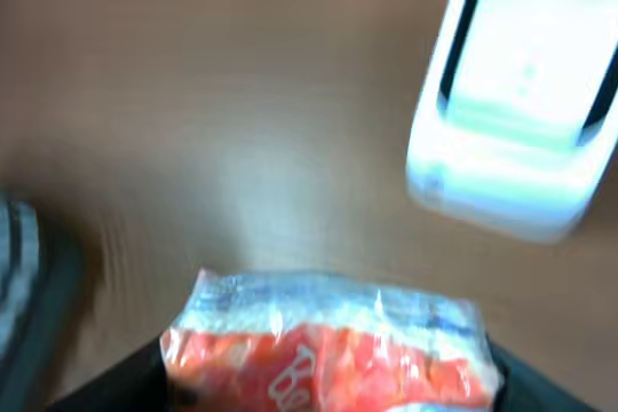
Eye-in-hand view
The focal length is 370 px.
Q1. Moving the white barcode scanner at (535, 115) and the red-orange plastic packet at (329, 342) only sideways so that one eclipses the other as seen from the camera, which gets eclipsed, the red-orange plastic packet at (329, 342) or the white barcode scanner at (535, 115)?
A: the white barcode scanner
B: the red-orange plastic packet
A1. A: the white barcode scanner

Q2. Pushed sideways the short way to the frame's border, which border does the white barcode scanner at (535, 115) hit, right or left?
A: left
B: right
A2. B: right

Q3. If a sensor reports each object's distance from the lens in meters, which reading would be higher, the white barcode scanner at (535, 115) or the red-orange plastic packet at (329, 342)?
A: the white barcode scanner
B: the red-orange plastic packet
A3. A: the white barcode scanner

